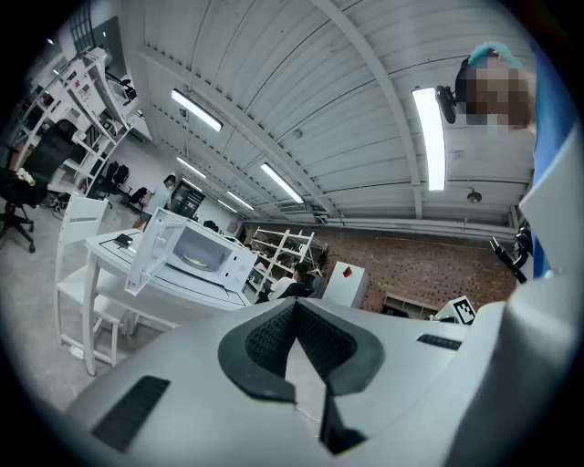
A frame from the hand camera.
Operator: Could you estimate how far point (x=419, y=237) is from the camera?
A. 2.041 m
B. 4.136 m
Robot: A.
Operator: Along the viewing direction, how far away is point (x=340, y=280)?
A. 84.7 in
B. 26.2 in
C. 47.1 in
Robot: A.
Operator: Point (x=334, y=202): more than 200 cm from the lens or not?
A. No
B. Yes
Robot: B.
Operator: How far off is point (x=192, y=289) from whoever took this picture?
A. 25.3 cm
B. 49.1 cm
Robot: B.
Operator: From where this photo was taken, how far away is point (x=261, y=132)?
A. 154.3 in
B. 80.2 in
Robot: B.
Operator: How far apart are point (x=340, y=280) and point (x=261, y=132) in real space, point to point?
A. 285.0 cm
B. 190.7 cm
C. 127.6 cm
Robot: A.
